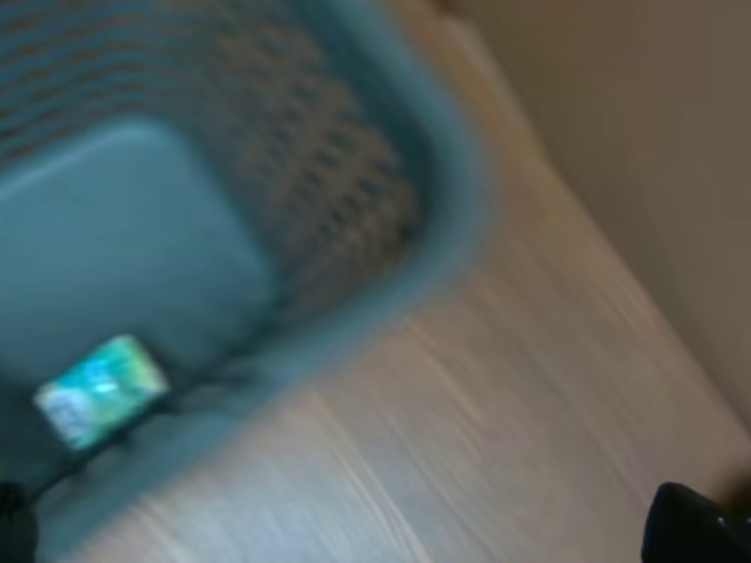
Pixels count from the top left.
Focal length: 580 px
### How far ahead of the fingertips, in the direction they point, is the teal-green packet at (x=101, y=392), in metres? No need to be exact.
0.29 m

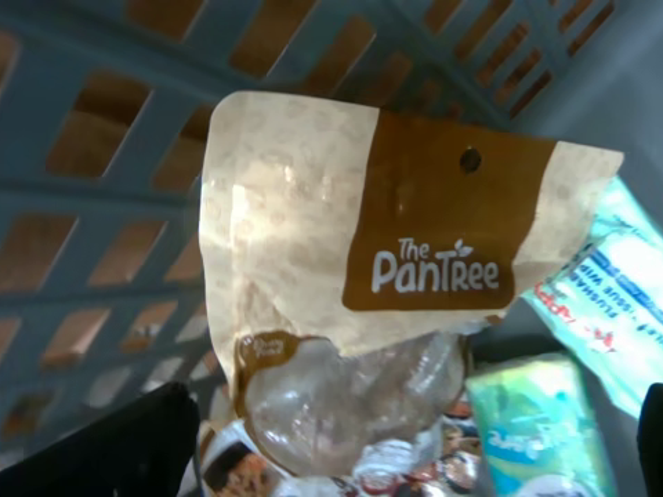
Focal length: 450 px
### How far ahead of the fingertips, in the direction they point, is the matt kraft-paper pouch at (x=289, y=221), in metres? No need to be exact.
0.05 m

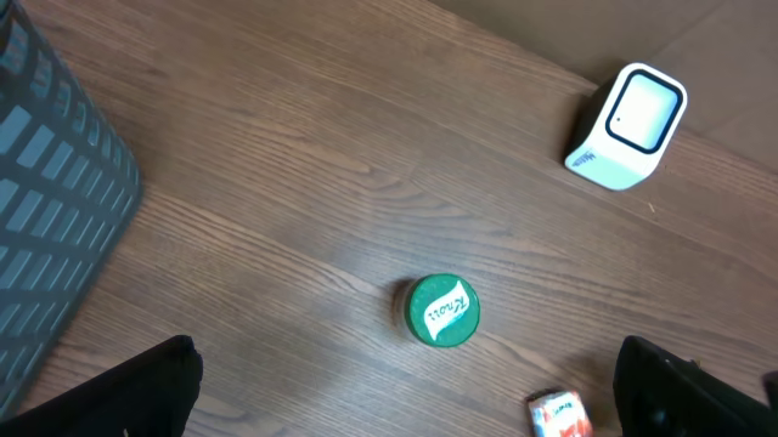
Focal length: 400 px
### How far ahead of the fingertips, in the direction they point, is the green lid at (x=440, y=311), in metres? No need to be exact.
0.21 m

